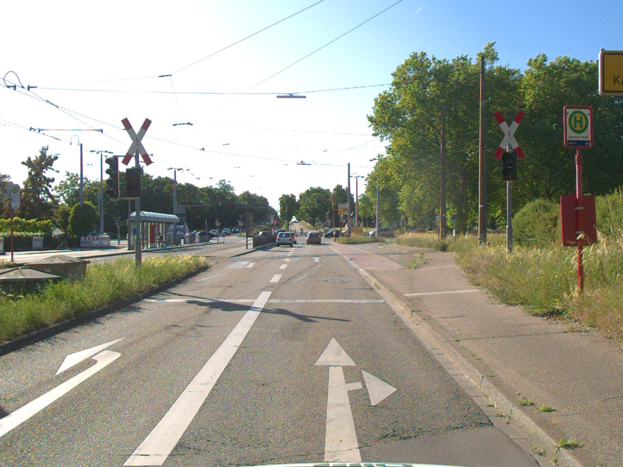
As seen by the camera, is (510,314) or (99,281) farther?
(99,281)

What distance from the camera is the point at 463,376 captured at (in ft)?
21.9

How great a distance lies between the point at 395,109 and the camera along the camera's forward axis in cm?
5597

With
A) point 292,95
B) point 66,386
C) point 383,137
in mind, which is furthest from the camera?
point 383,137

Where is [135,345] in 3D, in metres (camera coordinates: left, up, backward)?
(2.31, -1.40, -8.32)

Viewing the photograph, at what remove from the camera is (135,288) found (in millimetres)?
14454

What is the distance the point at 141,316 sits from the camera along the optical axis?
37.0ft

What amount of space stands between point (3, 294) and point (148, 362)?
5592mm

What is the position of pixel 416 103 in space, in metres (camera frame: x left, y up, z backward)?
(-8.78, 10.40, -52.42)

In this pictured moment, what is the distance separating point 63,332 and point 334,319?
4284mm

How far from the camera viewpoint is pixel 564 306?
9.48 m

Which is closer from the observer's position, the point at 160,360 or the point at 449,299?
the point at 160,360

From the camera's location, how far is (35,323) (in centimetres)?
915

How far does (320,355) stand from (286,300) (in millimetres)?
6165

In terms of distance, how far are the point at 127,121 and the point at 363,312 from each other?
9.21m

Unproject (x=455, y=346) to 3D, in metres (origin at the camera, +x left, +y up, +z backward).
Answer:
(-1.79, -1.34, -7.78)

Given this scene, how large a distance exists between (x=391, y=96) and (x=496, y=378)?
53.4 metres

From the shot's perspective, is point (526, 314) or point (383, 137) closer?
point (526, 314)

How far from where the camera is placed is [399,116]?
5736 cm

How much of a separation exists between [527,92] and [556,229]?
37396 millimetres

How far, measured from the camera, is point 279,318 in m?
11.1

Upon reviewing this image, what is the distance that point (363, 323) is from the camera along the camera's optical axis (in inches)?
405

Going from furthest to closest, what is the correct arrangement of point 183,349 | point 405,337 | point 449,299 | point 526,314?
1. point 449,299
2. point 526,314
3. point 405,337
4. point 183,349
